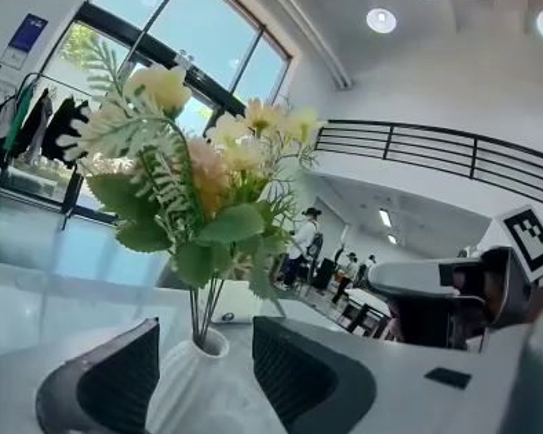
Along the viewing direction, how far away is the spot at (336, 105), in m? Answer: 5.003
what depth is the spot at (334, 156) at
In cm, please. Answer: 457.3
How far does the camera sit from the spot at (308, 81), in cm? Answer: 444.2
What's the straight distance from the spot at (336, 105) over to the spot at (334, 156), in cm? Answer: 153.2
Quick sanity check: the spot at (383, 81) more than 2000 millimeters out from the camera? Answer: Yes
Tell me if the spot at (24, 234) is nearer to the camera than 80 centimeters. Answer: No
